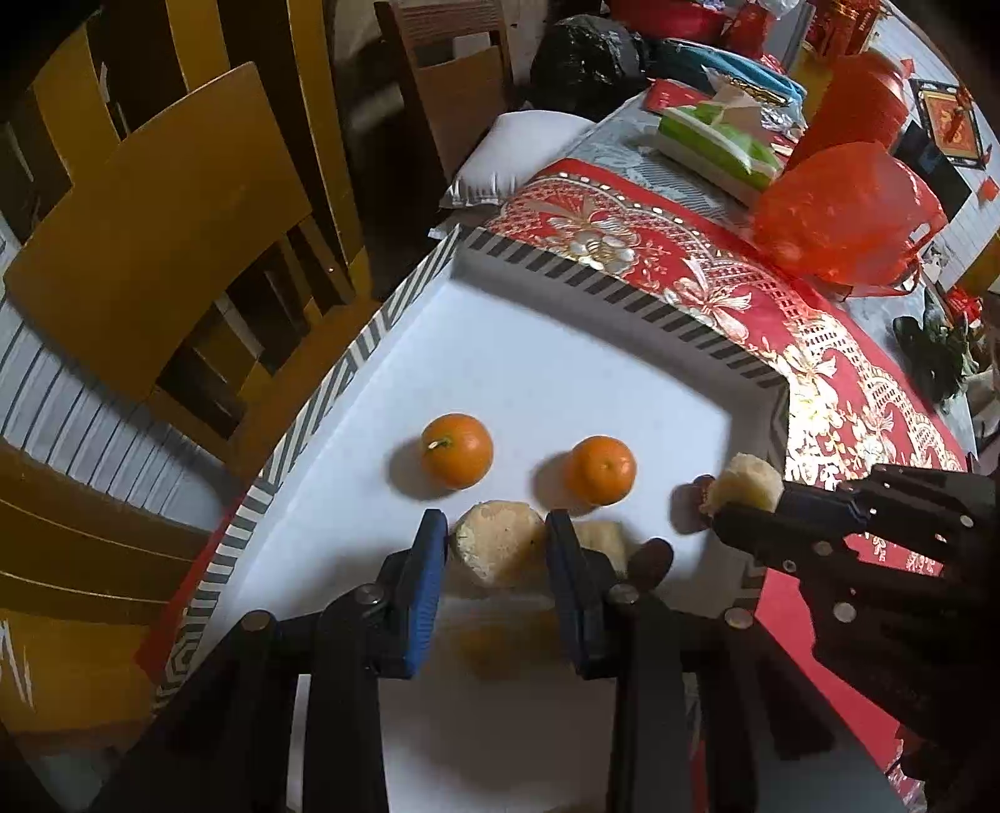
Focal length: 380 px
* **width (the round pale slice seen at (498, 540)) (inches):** 1.1
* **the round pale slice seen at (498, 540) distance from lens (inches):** 4.3
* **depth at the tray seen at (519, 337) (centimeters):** 21.7
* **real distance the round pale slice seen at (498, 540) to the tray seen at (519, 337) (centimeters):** 13.6
